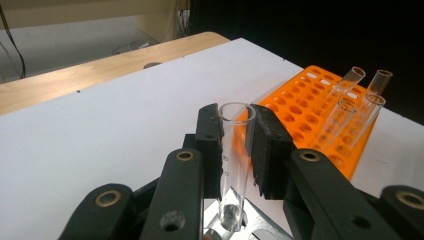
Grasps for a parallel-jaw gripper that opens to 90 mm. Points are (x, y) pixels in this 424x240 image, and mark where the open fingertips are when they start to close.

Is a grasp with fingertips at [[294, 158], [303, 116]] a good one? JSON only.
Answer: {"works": false, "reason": "slips"}

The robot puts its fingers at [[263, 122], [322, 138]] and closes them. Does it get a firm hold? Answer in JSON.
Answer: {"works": false, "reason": "finger_hits_object"}

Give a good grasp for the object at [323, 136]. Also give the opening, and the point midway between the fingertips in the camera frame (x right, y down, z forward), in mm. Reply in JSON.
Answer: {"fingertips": [[308, 120], [348, 144]], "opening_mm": 38, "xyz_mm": [105, 11, 193]}

